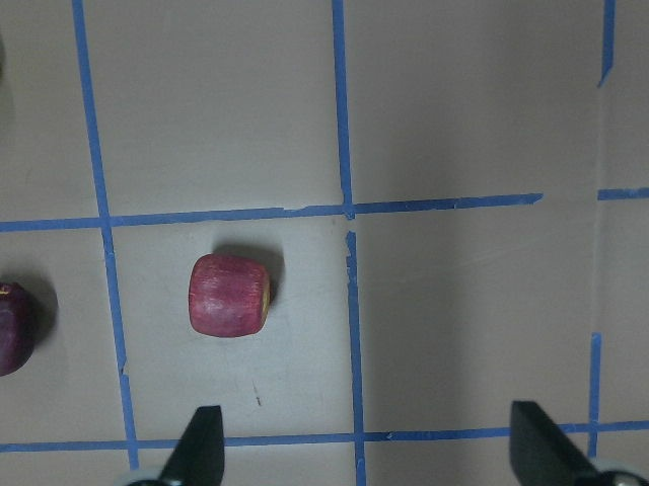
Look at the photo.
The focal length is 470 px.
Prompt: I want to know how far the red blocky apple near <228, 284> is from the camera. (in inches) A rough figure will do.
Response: 16

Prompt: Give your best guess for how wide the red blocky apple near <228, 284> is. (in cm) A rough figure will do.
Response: 7

